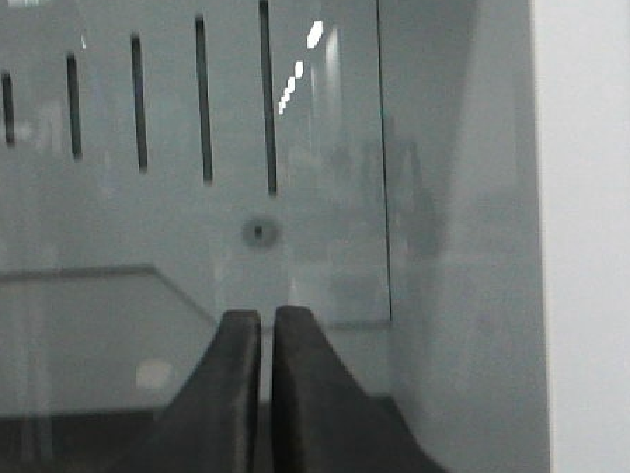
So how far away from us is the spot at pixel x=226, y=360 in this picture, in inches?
about 3.8 inches
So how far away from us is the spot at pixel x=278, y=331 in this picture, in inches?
about 4.2 inches
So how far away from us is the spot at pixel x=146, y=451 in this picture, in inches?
about 3.0 inches
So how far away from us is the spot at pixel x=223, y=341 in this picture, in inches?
about 4.0 inches
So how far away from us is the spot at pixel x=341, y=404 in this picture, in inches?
about 3.4 inches
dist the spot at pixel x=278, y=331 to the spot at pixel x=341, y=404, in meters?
about 0.023 meters
